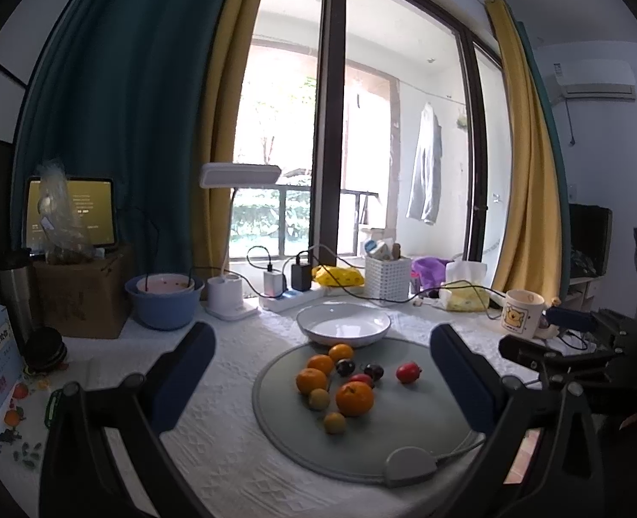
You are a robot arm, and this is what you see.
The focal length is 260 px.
closest between the spot at (119, 307) and the spot at (337, 174)	The spot at (119, 307)
nearest pick (the spot at (325, 39), the spot at (108, 311))	The spot at (108, 311)
the spot at (213, 453) vs the spot at (438, 65) nearer camera	The spot at (213, 453)
distance from the spot at (213, 453) to the spot at (337, 174)	72 cm
